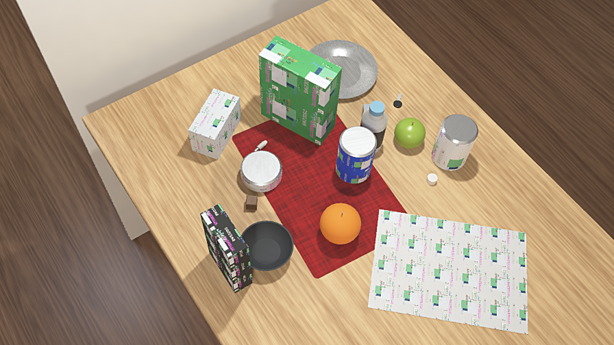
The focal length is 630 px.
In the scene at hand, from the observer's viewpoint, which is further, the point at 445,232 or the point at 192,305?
the point at 192,305

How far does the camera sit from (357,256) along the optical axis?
1.235 metres

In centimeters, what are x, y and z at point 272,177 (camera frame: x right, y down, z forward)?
(-7.0, 1.0, 127.9)

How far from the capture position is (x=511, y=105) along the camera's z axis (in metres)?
2.389

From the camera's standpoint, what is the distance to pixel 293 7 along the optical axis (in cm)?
165.2

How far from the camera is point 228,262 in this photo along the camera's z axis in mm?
1070

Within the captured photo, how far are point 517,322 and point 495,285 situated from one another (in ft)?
0.256

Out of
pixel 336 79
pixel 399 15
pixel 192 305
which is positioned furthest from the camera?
pixel 399 15

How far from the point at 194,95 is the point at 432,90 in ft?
1.778

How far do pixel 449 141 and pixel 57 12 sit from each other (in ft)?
2.652

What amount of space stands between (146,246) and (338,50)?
958mm

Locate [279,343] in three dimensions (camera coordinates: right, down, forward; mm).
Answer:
(-50, 309, 1142)

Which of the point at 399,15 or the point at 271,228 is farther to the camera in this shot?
the point at 399,15

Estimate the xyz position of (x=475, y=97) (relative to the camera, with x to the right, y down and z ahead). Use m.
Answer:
(0.640, -0.284, 2.402)

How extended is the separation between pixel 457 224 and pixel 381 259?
0.177 meters

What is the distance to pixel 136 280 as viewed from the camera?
197.8 centimetres

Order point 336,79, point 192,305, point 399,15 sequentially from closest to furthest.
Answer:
1. point 336,79
2. point 192,305
3. point 399,15

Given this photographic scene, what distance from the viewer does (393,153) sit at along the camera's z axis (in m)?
1.363

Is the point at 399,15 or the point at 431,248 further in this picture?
the point at 399,15

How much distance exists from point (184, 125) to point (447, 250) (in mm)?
614

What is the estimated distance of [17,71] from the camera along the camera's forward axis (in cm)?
238.9

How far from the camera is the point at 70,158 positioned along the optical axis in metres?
2.199

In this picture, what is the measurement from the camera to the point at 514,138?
2.309m
